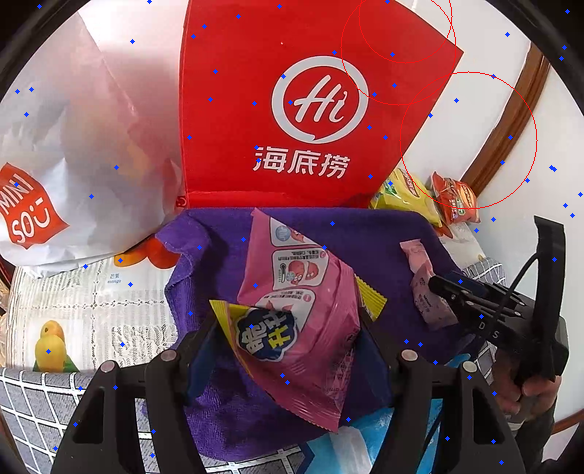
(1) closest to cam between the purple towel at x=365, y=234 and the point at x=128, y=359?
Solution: the point at x=128, y=359
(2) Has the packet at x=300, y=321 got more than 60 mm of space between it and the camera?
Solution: yes
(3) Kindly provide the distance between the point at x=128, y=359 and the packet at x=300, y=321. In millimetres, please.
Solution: 163 mm
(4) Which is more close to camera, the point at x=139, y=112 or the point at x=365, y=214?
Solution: the point at x=139, y=112
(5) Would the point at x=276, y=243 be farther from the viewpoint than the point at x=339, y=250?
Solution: no
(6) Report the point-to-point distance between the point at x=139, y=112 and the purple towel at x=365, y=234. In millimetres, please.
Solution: 298 mm
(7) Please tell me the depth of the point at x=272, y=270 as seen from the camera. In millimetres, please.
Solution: 105 mm
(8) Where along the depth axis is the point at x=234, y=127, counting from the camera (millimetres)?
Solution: 157 mm
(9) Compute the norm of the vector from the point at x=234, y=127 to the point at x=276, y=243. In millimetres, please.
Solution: 116 mm
